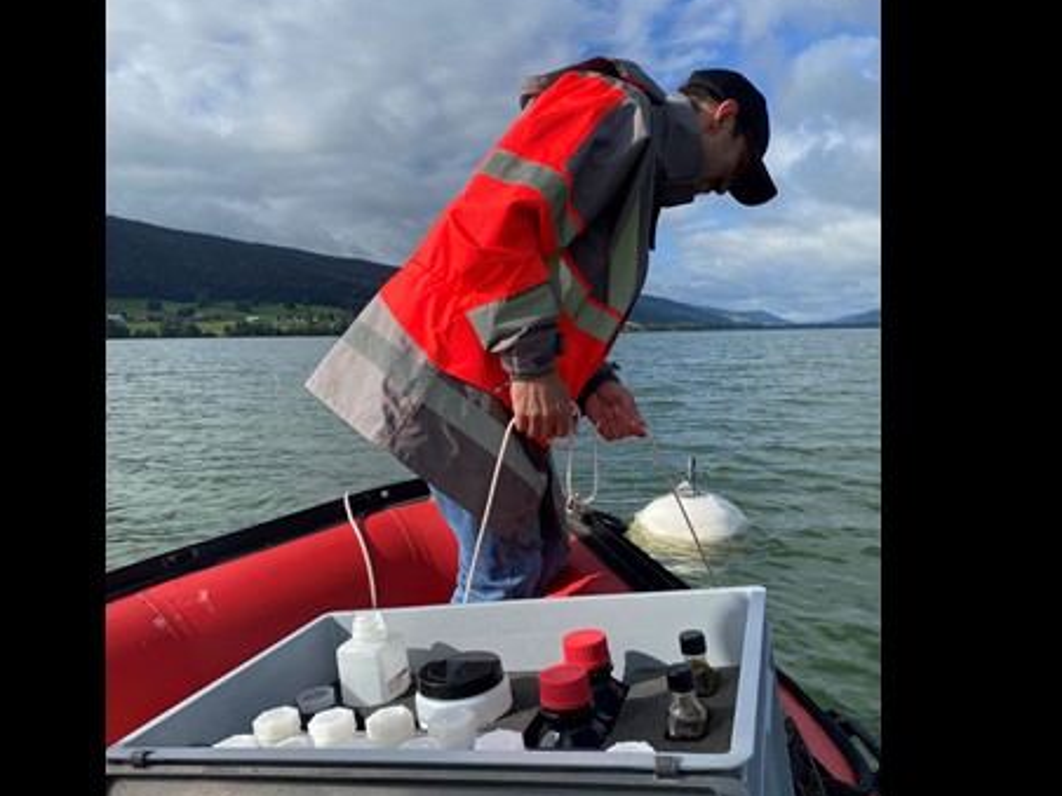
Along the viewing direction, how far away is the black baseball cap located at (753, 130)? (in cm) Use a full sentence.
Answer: Measured from the camera, the black baseball cap located at (753, 130) is 200.3 centimetres away.
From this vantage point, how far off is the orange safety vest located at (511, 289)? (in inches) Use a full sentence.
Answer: From the viewpoint of this photo, the orange safety vest located at (511, 289) is 69.4 inches away.
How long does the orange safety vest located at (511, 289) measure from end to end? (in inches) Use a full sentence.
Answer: The physical length of the orange safety vest located at (511, 289) comes to roughly 29.2 inches.
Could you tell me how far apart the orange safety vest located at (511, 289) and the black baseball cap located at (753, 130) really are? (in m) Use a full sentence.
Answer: The segment joining the orange safety vest located at (511, 289) and the black baseball cap located at (753, 130) has a length of 0.586 metres.
